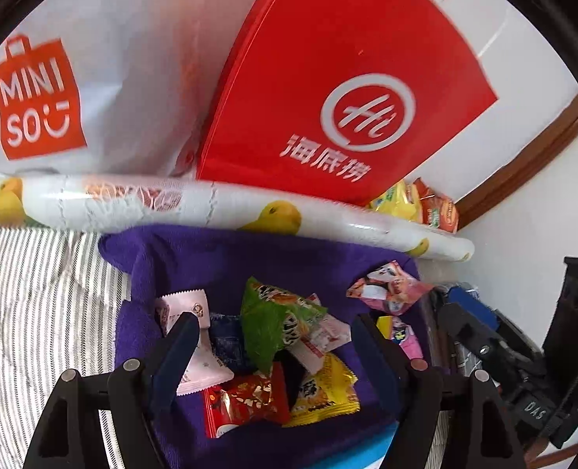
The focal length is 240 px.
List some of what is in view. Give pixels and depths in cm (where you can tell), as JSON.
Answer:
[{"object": "white packet", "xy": [196, 356]}, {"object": "white shopping bag", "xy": [83, 79]}, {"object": "purple cloth", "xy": [239, 255], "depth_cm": 20.9}, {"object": "green packet", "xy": [279, 325], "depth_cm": 14.2}]

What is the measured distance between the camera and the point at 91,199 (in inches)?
5.07

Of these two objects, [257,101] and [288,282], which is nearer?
[257,101]

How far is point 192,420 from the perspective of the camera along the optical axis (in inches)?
5.22

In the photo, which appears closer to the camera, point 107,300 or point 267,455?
point 267,455

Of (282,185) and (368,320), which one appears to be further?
(282,185)

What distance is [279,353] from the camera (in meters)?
0.179

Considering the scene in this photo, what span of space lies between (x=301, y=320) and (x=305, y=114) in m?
0.158

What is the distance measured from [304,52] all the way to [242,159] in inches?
4.48

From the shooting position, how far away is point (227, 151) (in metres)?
0.200

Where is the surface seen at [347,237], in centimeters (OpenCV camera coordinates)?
(6.3, 0.2, 25.2)

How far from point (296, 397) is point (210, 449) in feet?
0.282

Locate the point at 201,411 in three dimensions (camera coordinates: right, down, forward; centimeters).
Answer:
(-6.6, 13.5, 13.9)

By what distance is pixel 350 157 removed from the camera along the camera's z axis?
0.222m

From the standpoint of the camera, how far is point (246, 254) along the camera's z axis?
0.212 m

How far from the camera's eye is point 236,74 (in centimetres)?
13.4

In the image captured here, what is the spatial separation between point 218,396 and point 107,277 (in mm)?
134

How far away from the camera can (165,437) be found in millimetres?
97
